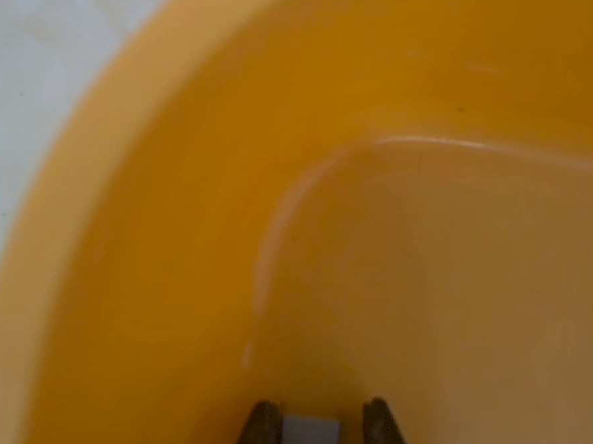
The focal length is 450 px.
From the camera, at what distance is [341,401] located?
103 millimetres

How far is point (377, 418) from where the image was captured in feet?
0.292

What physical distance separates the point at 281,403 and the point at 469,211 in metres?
0.057

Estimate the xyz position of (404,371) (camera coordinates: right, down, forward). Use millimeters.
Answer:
(24, 30, 101)

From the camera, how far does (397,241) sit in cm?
9.9

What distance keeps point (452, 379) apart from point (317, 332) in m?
0.031

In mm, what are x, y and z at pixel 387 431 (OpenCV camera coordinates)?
(17, 35, 86)

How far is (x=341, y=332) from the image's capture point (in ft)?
0.333

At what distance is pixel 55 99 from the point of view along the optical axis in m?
0.101

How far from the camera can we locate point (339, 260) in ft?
0.328

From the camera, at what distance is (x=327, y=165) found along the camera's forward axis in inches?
3.87

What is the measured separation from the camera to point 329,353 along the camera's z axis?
102mm

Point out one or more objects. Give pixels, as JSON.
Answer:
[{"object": "orange tray", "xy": [126, 186]}]

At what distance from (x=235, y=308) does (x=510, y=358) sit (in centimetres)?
6.1

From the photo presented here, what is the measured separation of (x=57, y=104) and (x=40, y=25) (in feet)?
0.056
